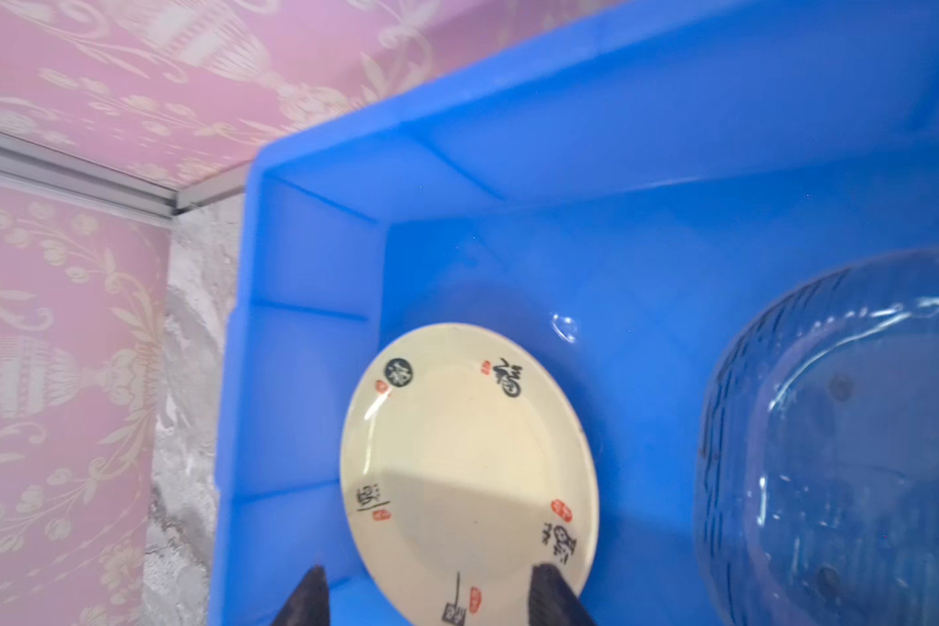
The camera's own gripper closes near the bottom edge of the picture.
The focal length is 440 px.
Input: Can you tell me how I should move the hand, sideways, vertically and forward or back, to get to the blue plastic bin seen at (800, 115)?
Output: You'd move 117 mm right, 85 mm up and 93 mm forward.
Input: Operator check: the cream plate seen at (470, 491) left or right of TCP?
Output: right
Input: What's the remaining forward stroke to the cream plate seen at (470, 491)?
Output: 116 mm from the fingertips.
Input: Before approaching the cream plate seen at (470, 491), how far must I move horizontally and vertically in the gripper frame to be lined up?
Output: The in-plane displacement from the gripper axis to the cream plate seen at (470, 491) amounts to 23 mm right and 85 mm down.
